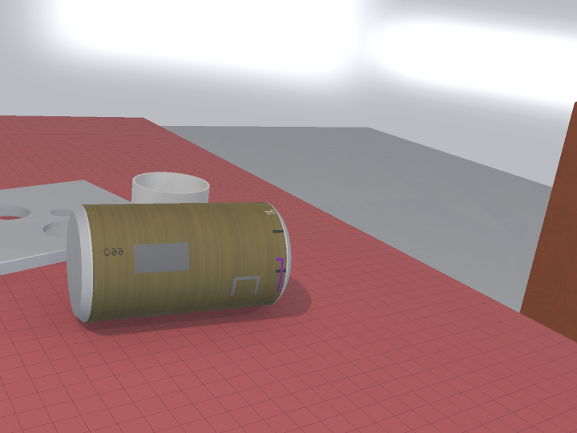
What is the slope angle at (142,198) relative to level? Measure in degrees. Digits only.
89
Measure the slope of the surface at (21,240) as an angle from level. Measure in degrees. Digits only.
0
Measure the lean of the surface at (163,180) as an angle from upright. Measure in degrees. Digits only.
0
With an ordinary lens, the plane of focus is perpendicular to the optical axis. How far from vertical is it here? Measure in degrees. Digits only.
18
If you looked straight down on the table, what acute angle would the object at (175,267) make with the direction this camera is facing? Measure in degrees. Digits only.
62
